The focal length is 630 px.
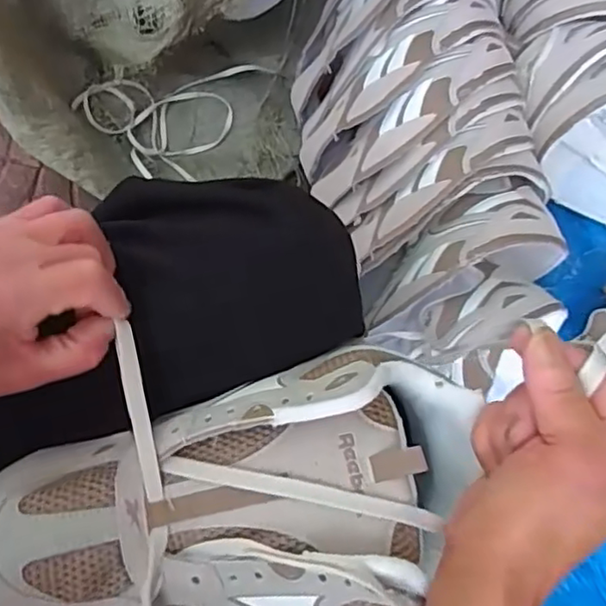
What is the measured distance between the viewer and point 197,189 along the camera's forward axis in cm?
32.8

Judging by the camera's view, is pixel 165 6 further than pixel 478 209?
No

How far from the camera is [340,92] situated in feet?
2.099

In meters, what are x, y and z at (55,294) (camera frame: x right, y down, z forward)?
(-0.103, -0.004, 0.251)

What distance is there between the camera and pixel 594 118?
68.8 centimetres

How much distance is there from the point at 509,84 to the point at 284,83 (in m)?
0.249

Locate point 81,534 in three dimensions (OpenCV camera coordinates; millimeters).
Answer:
(-97, 100, 270)

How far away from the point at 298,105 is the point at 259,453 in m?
0.467

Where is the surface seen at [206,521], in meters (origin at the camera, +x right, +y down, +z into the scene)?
(-0.044, 0.096, 0.281)

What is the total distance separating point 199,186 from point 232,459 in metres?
0.141

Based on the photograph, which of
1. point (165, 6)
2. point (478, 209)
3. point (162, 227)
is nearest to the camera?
point (162, 227)

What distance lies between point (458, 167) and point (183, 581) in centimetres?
45.0

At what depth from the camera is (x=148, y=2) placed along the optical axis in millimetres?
549

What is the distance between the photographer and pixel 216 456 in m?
0.290

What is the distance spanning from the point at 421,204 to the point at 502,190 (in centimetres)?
8.5

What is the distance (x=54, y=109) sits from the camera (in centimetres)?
58.9

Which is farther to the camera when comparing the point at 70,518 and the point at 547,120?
the point at 547,120

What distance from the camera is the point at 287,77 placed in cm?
73.5

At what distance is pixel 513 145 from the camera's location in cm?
60.1

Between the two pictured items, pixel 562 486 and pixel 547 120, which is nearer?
pixel 562 486

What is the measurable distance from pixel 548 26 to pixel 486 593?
1.942 feet

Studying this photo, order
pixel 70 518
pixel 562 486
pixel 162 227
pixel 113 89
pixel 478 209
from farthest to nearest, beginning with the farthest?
pixel 113 89, pixel 478 209, pixel 162 227, pixel 70 518, pixel 562 486

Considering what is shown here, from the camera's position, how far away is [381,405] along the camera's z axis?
0.308 m
